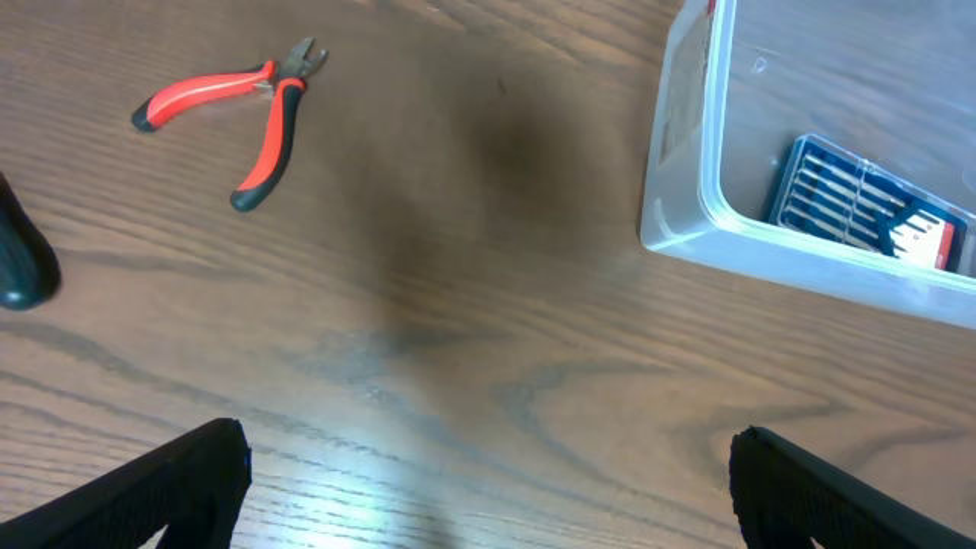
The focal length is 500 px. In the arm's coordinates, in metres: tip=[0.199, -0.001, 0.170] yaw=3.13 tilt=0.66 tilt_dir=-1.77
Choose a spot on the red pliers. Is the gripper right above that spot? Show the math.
Red pliers: pixel (199, 90)
Spot straight below the gripper: (441, 397)
Gap right in the image ~ -0.141 m
Gap up in the image ~ 0.166 m
Image right, in the arm's axes = (cos(yaw), sin(yaw)) = (cos(3.13), sin(3.13)) = (-1.000, 0.012)
Image up, in the arm's axes = (-sin(yaw), cos(yaw)) = (-0.012, -1.000)
Move = gap right * image right + gap up * image up = -0.141 * (-1.000, 0.012) + 0.166 * (-0.012, -1.000) = (0.139, -0.168) m
New position = tip + move = (0.199, -0.001) + (0.139, -0.168) = (0.338, -0.169) m
Distance to move = sqrt(0.139**2 + (-0.168)**2) = 0.218 m
Lined up (within 0.02 m)? 0.218 >= 0.02, so no
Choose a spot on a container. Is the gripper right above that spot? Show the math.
Container: pixel (848, 70)
Spot straight below the gripper: (441, 397)
Gap right in the image ~ 0.278 m
Gap up in the image ~ 0.224 m
Image right, in the arm's axes = (cos(yaw), sin(yaw)) = (cos(3.13), sin(3.13)) = (-1.000, 0.012)
Image up, in the arm's axes = (-sin(yaw), cos(yaw)) = (-0.012, -1.000)
Move = gap right * image right + gap up * image up = 0.278 * (-1.000, 0.012) + 0.224 * (-0.012, -1.000) = (-0.281, -0.221) m
New position = tip + move = (0.199, -0.001) + (-0.281, -0.221) = (-0.082, -0.222) m
Distance to move = sqrt((-0.281)**2 + (-0.221)**2) = 0.357 m
Lined up (within 0.02 m)? 0.357 >= 0.02, so no
